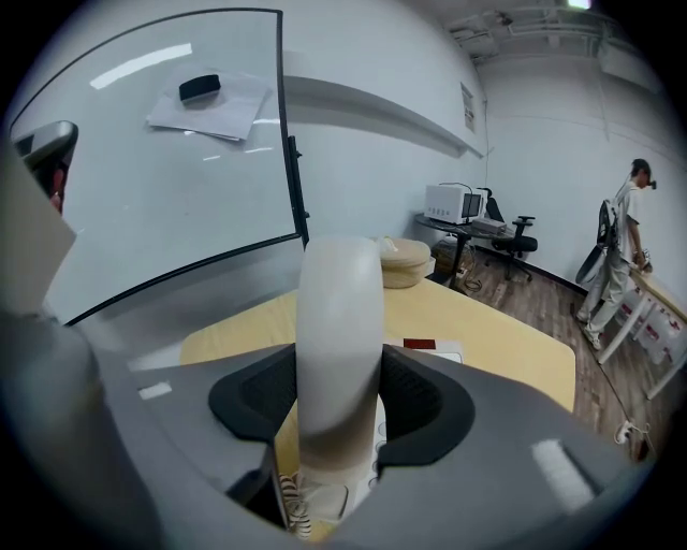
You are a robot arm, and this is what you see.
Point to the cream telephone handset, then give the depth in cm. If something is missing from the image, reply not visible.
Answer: (337, 345), 8 cm
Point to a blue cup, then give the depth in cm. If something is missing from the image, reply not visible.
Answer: not visible
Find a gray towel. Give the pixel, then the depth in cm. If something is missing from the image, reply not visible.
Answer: not visible
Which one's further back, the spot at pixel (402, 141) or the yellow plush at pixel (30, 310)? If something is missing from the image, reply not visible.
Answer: not visible
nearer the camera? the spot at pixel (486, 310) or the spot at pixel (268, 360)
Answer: the spot at pixel (268, 360)
